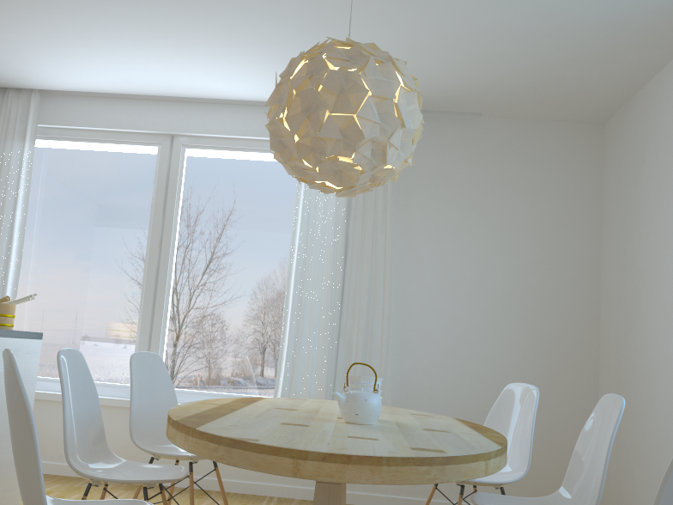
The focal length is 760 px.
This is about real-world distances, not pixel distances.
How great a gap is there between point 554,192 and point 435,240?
0.89m

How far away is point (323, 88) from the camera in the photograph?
9.16ft

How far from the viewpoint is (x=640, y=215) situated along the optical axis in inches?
180

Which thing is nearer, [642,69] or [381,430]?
[381,430]

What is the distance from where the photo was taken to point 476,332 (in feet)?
17.1

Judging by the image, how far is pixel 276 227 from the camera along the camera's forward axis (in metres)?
5.44

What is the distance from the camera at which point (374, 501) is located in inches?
200

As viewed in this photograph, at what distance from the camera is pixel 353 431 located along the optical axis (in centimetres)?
238

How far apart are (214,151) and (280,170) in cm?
51

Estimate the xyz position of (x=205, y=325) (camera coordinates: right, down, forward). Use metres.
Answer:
(-0.93, 0.51, 5.36)

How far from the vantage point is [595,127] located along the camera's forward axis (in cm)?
539

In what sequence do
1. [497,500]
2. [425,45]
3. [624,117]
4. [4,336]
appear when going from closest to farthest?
[497,500] → [4,336] → [425,45] → [624,117]

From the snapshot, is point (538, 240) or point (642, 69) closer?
point (642, 69)

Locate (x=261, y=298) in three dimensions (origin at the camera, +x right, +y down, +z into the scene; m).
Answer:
(-0.53, 0.33, 5.37)

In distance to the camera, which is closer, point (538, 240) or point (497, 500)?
point (497, 500)

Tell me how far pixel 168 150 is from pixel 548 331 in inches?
116

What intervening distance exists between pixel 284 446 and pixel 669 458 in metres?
2.84

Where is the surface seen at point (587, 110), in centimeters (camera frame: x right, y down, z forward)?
(167, -95, 513)

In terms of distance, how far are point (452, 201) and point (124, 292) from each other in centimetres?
242

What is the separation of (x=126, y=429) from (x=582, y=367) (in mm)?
3107

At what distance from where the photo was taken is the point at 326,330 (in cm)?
511

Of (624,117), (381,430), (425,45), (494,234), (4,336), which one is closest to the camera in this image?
(381,430)

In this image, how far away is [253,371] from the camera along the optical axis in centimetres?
530
